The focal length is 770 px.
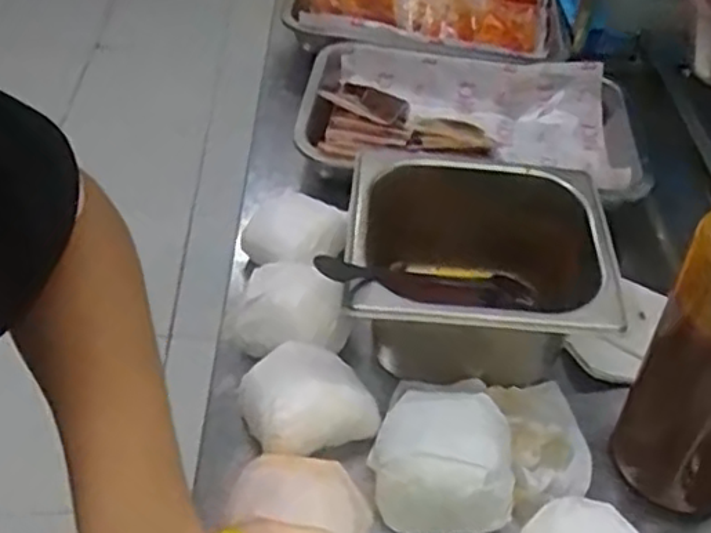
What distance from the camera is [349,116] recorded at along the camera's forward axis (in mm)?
709

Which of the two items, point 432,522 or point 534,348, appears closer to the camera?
point 432,522

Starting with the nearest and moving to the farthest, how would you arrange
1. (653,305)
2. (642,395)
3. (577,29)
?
(642,395), (653,305), (577,29)

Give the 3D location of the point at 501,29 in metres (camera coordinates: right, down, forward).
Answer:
(0.160, -0.259, 0.837)

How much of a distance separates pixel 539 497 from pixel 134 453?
24.6 cm

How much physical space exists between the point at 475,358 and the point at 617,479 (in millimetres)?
121

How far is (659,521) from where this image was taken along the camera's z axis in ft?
1.571

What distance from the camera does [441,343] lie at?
1.732ft

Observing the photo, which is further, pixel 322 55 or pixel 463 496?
pixel 322 55

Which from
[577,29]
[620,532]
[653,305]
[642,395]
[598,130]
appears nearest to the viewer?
[620,532]

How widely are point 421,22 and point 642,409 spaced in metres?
0.534

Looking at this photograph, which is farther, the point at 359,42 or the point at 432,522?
the point at 359,42

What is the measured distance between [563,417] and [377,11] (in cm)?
51.7

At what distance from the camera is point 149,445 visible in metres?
0.352

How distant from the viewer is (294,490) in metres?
0.423

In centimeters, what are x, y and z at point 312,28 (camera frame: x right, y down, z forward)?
(-4.5, -25.1, 81.5)

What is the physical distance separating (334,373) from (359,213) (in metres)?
0.109

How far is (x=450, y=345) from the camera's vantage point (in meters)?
0.525

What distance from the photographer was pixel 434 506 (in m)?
0.436

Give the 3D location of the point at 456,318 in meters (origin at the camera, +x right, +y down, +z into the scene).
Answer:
(0.060, 0.031, 0.457)

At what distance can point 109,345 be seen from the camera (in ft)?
1.215

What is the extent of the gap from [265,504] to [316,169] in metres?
0.344

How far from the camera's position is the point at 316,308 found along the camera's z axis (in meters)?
0.520
